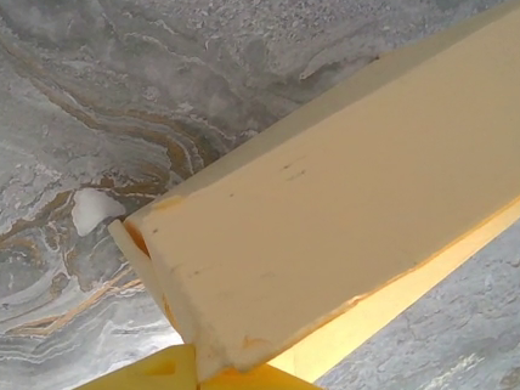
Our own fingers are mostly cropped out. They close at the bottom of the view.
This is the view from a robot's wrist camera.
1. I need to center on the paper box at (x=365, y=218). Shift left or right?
Right.
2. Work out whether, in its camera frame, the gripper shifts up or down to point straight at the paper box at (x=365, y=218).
Up.
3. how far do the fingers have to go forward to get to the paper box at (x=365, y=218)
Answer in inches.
0.5 inches.
